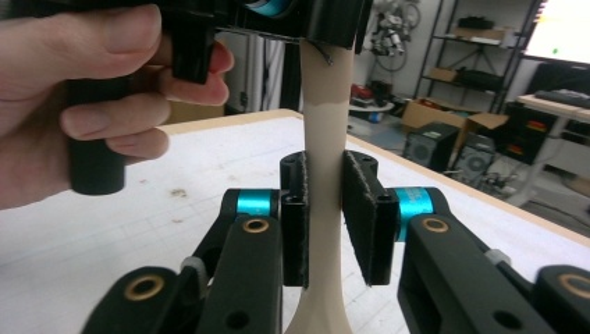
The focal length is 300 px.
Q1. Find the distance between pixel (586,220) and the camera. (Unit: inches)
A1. 64.2 inches.

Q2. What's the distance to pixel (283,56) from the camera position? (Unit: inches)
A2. 57.0 inches.

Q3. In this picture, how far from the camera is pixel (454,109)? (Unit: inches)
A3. 102.0 inches.

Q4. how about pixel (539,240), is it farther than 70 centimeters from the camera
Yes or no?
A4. No.

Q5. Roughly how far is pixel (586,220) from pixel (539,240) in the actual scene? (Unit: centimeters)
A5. 183.2 centimeters.

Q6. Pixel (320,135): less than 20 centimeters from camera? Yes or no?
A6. Yes.

